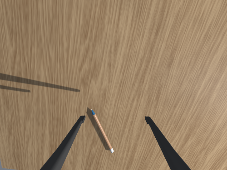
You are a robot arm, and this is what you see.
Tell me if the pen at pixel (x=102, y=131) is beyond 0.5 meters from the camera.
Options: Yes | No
No
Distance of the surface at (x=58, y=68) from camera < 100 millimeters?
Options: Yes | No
No
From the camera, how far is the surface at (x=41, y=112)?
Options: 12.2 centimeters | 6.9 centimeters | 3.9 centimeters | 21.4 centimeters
21.4 centimeters
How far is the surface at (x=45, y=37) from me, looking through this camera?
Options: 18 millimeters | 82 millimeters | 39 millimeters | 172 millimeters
172 millimeters
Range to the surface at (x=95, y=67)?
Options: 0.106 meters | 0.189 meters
0.189 meters
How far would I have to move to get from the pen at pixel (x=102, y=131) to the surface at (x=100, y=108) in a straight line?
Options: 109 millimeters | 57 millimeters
57 millimeters
